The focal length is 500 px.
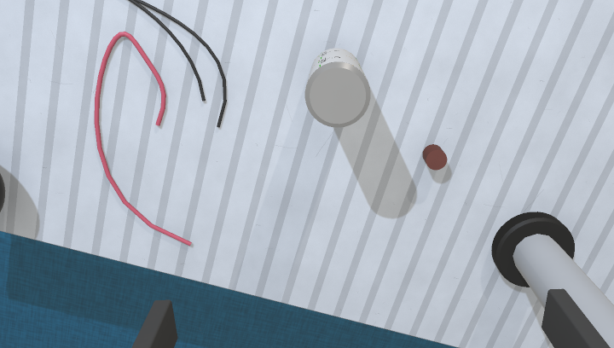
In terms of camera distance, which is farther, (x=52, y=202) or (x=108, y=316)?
(x=108, y=316)

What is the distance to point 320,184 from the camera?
568 mm

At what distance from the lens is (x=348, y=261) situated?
59.8 cm

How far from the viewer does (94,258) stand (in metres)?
1.40

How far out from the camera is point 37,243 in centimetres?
139.6

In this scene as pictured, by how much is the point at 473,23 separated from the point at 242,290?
402mm

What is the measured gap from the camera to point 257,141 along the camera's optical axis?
1.822ft

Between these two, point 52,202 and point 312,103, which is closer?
point 312,103

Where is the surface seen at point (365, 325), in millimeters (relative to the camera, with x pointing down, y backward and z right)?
(438, -1440, 169)

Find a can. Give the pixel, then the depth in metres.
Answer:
[337, 89], 0.399 metres

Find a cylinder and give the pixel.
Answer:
[434, 157]

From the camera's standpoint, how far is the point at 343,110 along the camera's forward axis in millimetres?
405

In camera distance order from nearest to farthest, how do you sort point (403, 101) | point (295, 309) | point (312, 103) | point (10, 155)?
point (312, 103) → point (403, 101) → point (10, 155) → point (295, 309)

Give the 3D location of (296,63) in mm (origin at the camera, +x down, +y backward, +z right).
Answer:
(-115, -526, -11)

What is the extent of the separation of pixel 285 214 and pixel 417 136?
0.573ft

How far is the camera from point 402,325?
624 millimetres

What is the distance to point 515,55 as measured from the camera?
513mm

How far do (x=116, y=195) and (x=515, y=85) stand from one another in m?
0.46

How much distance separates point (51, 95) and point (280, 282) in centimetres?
32.9
